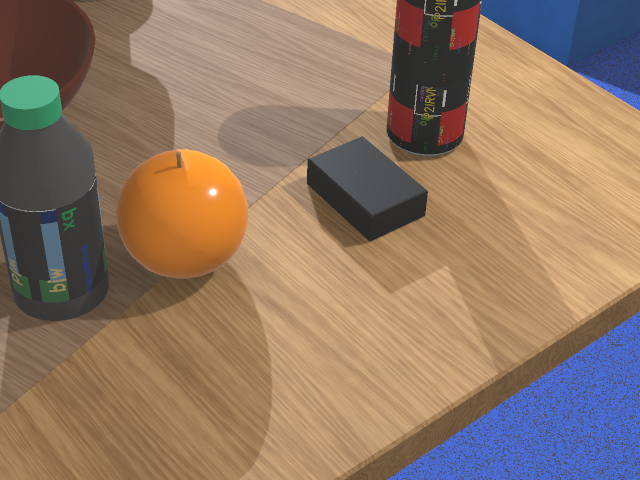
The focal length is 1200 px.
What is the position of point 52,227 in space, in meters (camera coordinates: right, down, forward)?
(-0.142, -0.007, 0.637)

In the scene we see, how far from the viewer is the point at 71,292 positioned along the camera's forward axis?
0.672m

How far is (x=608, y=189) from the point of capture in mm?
786

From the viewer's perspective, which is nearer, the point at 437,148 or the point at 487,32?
the point at 437,148

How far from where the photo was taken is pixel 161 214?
0.665 meters

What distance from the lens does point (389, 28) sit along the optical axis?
92.5 cm

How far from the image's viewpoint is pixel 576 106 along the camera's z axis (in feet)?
2.805

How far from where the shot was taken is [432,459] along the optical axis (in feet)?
4.816

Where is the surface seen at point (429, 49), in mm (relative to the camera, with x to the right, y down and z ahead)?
(68, -119, 746)

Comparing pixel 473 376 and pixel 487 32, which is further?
pixel 487 32

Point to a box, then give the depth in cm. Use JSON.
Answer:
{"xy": [366, 188], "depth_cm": 74.5}

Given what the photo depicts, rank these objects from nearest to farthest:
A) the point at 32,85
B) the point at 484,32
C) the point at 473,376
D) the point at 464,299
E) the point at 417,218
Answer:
the point at 32,85 < the point at 473,376 < the point at 464,299 < the point at 417,218 < the point at 484,32

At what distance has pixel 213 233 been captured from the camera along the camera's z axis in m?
0.672

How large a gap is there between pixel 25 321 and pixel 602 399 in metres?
1.028

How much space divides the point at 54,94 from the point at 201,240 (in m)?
0.118

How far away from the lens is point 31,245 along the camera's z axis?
0.645 meters

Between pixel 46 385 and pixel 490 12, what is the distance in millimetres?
1706

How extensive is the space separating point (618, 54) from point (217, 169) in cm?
161.1
